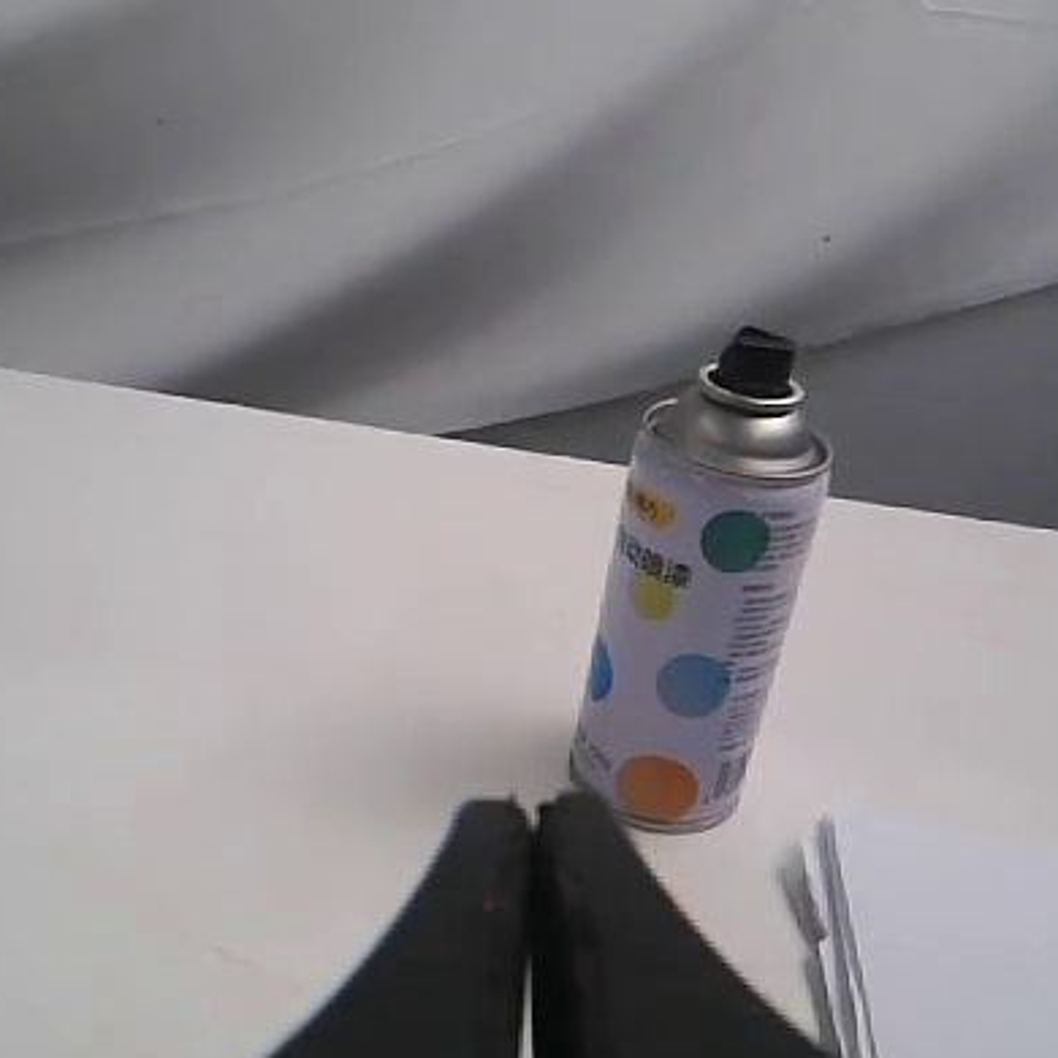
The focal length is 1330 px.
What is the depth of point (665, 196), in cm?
86.4
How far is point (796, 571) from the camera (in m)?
0.394
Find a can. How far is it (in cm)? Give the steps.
Location: (695, 644)
Endpoints: (614, 554), (794, 606)
Size in pixels = sqrt((794 - 614)^2 + (606 - 554)^2) = 187 px
Real size ≈ 5.6 cm
Distance from the camera = focal length * real size / size in pixels = 1330 * 5.6 / 187 = 39.8 cm
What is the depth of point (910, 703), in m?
0.531
